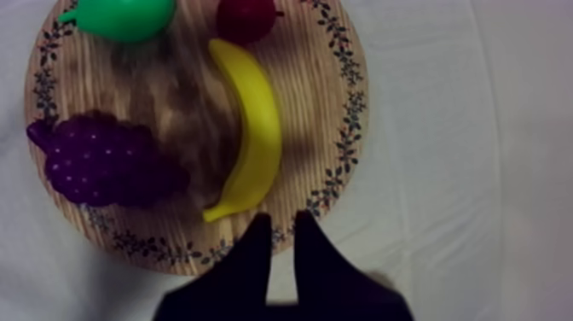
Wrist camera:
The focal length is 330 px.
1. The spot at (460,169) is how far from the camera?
~37.5 centimetres
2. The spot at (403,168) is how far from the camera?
~34.0 centimetres
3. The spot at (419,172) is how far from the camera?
~34.9 centimetres
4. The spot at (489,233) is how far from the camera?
~41.9 centimetres
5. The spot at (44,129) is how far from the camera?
~18.6 centimetres
